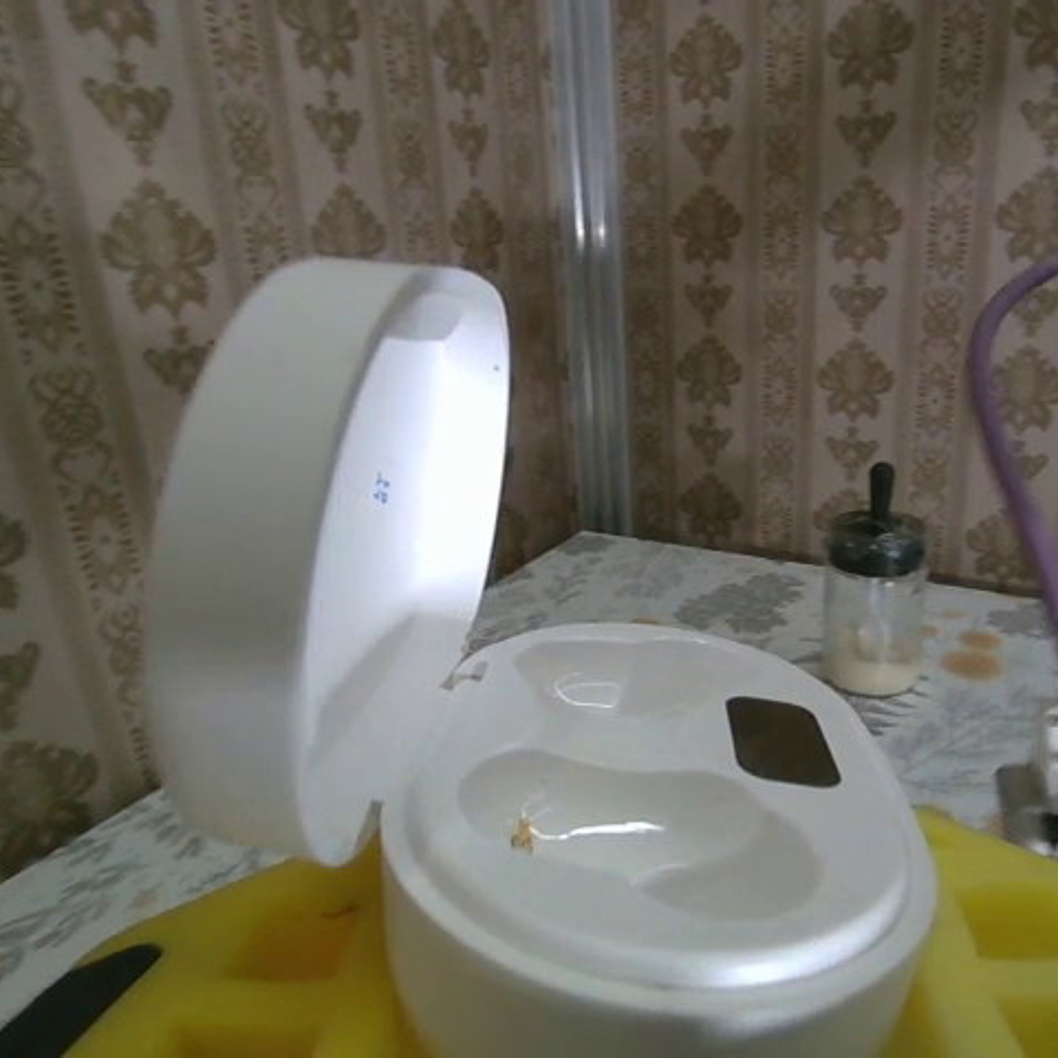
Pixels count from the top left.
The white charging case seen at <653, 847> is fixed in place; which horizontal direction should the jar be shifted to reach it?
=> left
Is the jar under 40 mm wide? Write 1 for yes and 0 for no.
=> 0
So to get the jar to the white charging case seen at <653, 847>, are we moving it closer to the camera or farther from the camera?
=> closer
